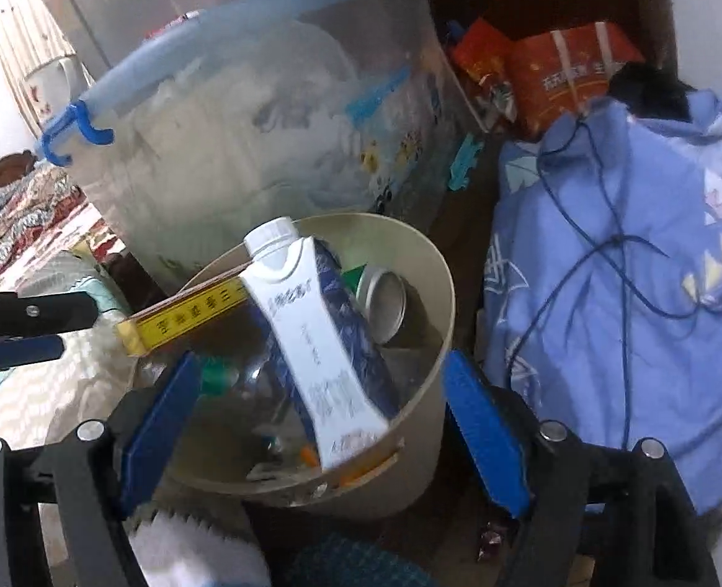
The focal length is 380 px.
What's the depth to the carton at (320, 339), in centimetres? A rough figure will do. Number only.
18
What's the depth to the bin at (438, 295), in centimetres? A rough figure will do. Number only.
22
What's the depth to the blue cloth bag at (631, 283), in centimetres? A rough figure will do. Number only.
32
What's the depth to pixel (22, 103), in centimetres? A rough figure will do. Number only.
139
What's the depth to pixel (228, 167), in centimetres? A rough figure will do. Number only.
28
